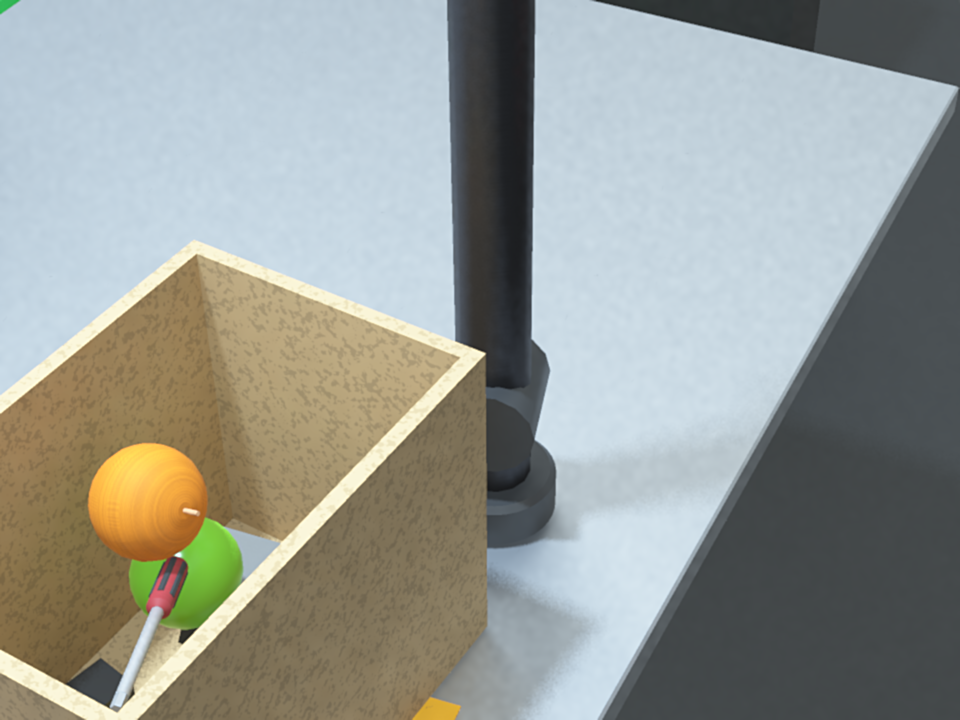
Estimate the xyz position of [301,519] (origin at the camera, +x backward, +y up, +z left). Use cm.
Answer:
(-112.3, -10.1, 11.3)

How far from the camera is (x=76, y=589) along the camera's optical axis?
3.398 ft

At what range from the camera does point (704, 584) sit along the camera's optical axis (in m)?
2.255

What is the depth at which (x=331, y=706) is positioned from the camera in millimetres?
937

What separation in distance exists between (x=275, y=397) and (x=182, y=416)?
59mm

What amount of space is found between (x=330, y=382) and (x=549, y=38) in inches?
28.00

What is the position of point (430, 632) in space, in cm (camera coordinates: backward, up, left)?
(-102.0, -15.7, 2.9)

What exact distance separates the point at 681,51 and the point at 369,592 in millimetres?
843

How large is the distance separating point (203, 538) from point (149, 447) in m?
0.066

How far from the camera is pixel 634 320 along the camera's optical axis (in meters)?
1.327

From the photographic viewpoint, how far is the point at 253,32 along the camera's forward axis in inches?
65.34

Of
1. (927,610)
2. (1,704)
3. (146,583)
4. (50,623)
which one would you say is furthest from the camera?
(927,610)

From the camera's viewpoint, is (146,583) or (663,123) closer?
(146,583)

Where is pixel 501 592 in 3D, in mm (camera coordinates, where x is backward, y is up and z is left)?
(-1119, -147, -14)

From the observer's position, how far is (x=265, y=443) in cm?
109.6

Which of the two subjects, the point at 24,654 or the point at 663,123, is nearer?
the point at 24,654

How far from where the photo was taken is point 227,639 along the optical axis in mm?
813

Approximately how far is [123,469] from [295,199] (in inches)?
22.27

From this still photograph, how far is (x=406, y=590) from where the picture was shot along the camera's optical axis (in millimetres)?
970

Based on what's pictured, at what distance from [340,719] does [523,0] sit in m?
0.394

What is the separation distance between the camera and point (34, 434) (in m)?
0.951

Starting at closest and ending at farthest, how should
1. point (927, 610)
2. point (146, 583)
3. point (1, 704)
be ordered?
point (1, 704)
point (146, 583)
point (927, 610)

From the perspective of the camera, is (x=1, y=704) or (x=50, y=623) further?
(x=50, y=623)
